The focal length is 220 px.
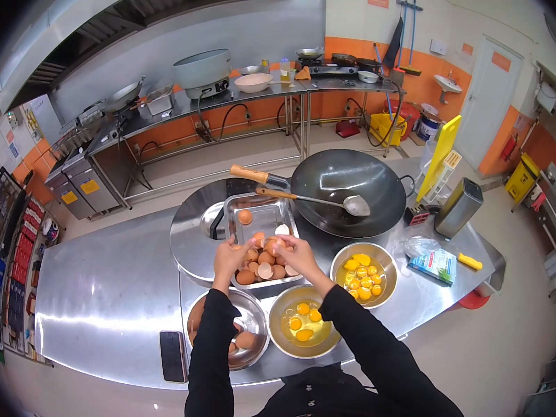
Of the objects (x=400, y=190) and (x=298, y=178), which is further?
(x=298, y=178)

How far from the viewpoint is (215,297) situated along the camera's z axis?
0.399 meters

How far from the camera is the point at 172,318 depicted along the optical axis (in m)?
0.550

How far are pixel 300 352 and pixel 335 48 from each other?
2410 millimetres

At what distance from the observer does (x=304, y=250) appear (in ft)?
1.509

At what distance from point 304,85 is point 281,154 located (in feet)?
2.493

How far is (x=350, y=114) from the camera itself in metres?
2.475

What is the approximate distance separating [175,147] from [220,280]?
2.501 m

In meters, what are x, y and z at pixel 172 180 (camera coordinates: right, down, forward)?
(-1.164, -0.312, 2.159)

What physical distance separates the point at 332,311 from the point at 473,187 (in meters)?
0.628

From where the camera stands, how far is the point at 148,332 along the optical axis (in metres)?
0.513

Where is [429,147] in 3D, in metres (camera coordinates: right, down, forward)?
(0.673, -0.283, 0.759)

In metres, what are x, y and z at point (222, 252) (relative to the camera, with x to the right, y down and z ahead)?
(-0.127, 0.099, 0.474)

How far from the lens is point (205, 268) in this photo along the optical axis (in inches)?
24.81

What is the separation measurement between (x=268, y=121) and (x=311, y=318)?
2.334m

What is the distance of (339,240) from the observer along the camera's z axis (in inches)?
26.17

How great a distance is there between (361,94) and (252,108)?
1.355 m

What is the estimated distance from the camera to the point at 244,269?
0.572 metres

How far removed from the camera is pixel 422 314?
1.614ft
